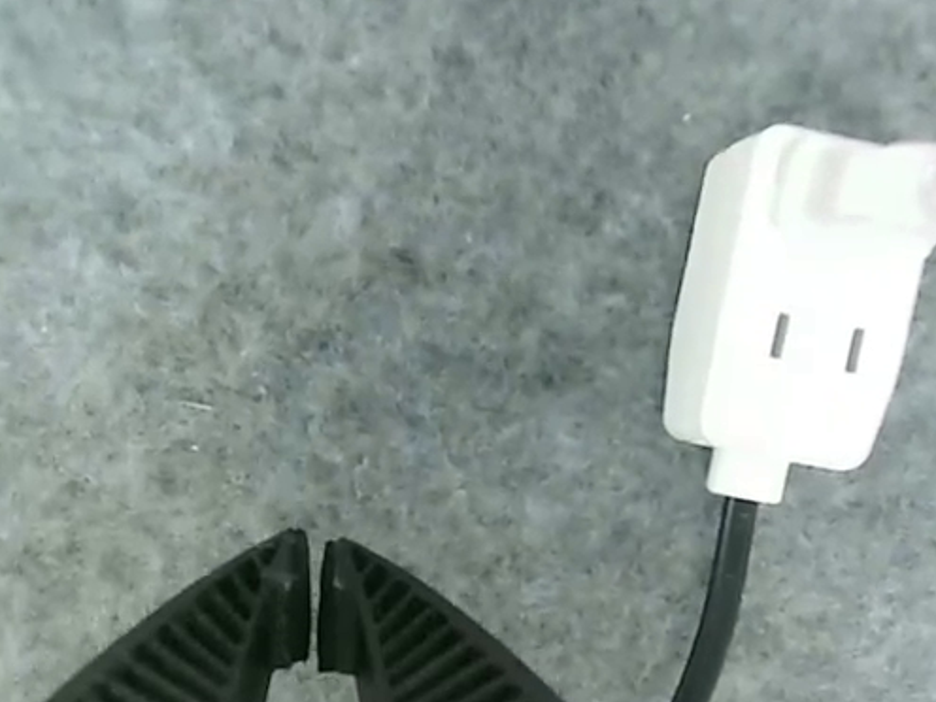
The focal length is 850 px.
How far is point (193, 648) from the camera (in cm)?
10.2
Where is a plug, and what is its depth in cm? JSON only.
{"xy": [818, 225], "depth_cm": 12.1}
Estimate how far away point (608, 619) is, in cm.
15.0
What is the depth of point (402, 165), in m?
0.142
